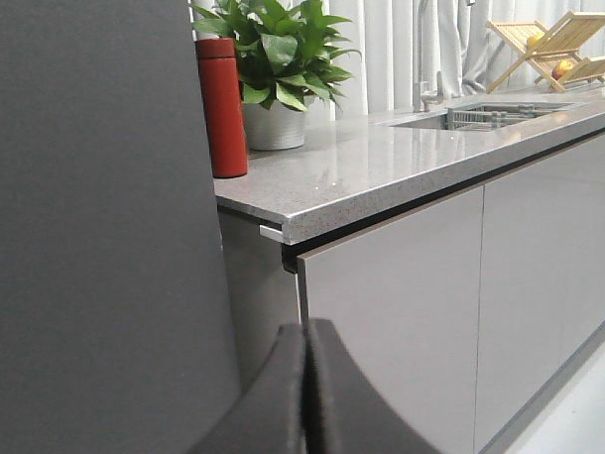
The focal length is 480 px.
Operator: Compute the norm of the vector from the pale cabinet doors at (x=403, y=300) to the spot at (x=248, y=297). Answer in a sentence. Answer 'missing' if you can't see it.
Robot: The spot at (x=248, y=297) lies at a distance from the pale cabinet doors at (x=403, y=300) of about 276 millimeters.
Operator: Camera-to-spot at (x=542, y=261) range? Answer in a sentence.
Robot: By my estimate, the spot at (x=542, y=261) is 1236 millimeters from the camera.
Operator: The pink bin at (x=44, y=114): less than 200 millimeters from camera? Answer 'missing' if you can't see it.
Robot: missing
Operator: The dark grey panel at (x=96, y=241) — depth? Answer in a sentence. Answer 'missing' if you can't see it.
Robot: The dark grey panel at (x=96, y=241) sits 499 millimeters from the camera.
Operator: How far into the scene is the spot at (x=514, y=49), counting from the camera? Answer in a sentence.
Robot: Seen from the camera, the spot at (x=514, y=49) lies at a depth of 1856 millimeters.
